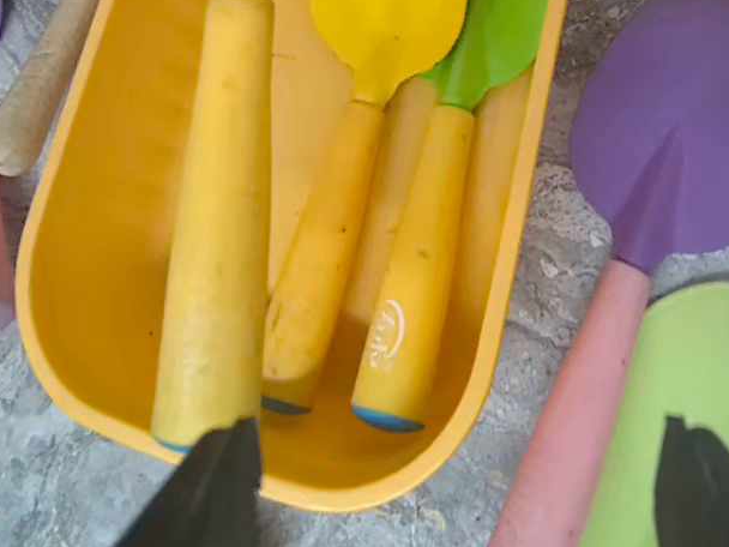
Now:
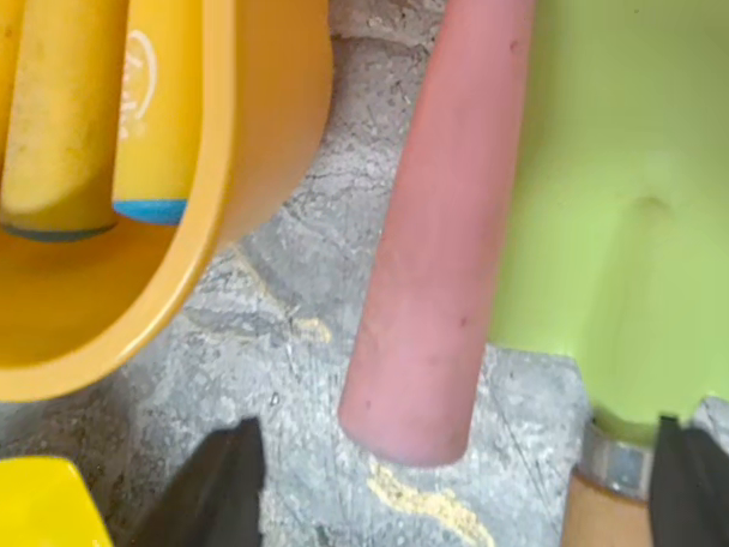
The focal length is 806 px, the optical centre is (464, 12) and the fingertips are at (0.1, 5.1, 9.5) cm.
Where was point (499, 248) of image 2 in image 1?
[596, 492]
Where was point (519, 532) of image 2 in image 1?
out of view
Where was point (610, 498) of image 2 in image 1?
out of view
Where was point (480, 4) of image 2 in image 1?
[606, 328]
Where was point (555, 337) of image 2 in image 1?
out of view
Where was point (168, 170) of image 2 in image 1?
[405, 390]
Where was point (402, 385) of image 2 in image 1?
out of view
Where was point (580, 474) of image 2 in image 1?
out of view
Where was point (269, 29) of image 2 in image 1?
[503, 323]
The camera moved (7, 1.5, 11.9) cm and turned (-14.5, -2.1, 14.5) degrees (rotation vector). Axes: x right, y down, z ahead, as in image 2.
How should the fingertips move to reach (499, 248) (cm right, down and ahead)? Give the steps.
Same point in image 1: (596, 492)
Lens distortion: small
With the camera's turn undone = (596, 492) rotated by (14.5, 2.1, -14.5) degrees = (693, 206)
Shift in x = 693 - 499 = 194 px
Pixels from centre = 693 - 464 = 229 px
Depth = (focal length × move right - pixels from centre × move ahead) / shift = (806 × 7 - 229 × 11.9) / 194 = (5642 - 2725.1) / 194 = 2916.9 / 194 = 15.0 cm
Right of the camera ≈ 0.7 cm
Down from the camera ≈ 4.1 cm
Offset = (right, down, depth) - fingertips = (0.7, 4.1, 15.0) - (0.1, 5.1, 9.5) = (0.6, -1.0, 5.5) cm
Between the fingers? no
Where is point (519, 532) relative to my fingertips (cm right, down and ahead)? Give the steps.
Same point in image 1: out of view, so can't triangulate
Depth by eye ≈ 18.2 cm
Right of the camera ≈ 1.3 cm
Down from the camera ≈ 11.0 cm
Offset = (right, down, depth) - fingertips = (1.3, 11.0, 18.2) - (0.1, 5.1, 9.5) = (1.2, 5.9, 8.7) cm
Between the fingers? no
